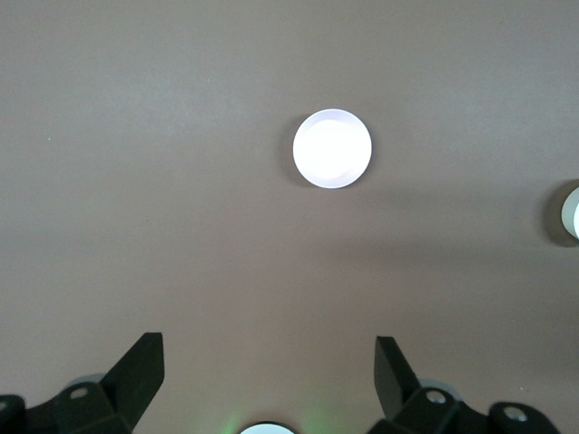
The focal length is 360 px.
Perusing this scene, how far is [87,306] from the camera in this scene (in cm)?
65.4

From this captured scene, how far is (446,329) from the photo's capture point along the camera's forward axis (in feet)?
2.115

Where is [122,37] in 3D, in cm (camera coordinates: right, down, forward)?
(-26.3, -28.4, 56.9)

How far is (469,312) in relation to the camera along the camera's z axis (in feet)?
2.092

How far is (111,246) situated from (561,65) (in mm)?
800

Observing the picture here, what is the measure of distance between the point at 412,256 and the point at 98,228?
0.549 m

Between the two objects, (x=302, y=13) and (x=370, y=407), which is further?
(x=370, y=407)

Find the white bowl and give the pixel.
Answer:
(577, 213)

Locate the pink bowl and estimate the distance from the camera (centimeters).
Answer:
[332, 147], 58.9 centimeters

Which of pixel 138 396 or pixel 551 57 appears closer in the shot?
pixel 138 396

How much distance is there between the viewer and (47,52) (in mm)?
575

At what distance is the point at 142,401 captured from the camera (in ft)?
0.427

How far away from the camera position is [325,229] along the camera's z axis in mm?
619

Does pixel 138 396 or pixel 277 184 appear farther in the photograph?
pixel 277 184

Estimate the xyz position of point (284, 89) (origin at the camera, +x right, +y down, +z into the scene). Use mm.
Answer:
(-8, -205, 580)

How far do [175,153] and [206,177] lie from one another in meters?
0.064

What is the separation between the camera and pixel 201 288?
643mm

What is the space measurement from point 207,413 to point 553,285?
2.232ft

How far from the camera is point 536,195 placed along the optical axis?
59.9 centimetres
